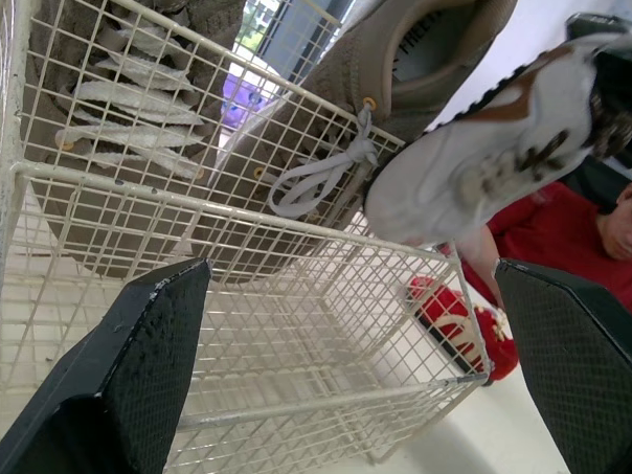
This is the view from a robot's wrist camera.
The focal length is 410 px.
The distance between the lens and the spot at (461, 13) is 21.4 cm.
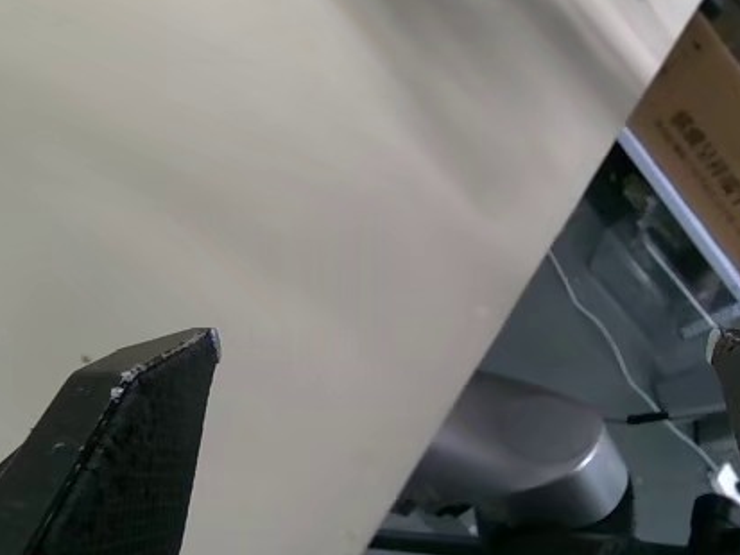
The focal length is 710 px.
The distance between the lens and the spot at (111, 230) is 15.2 cm.
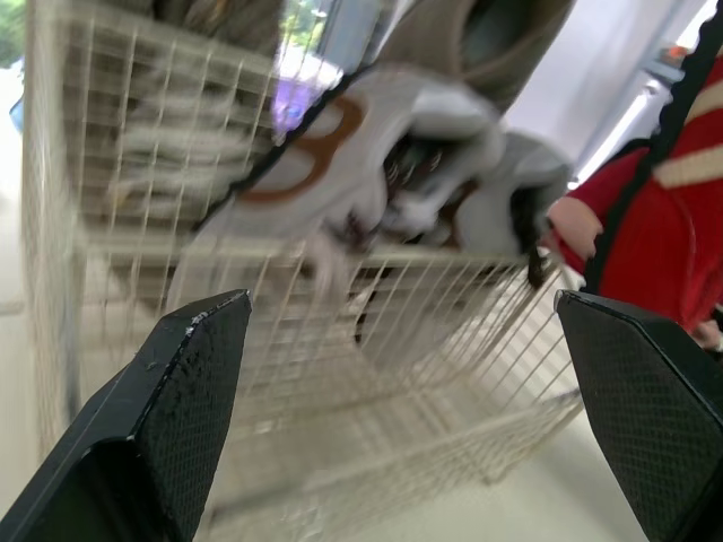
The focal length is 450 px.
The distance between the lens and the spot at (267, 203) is 16.0 cm.
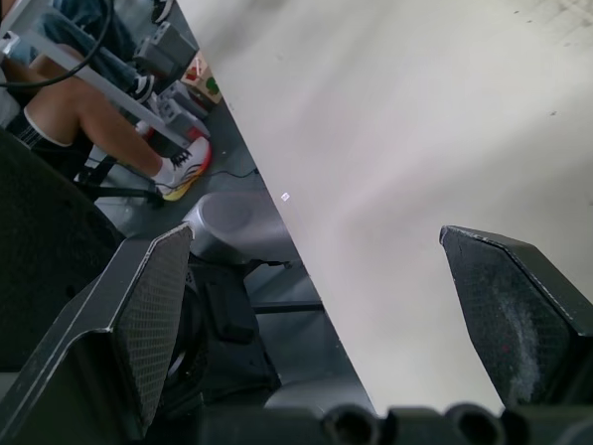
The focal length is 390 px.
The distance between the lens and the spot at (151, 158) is 130.0 cm.
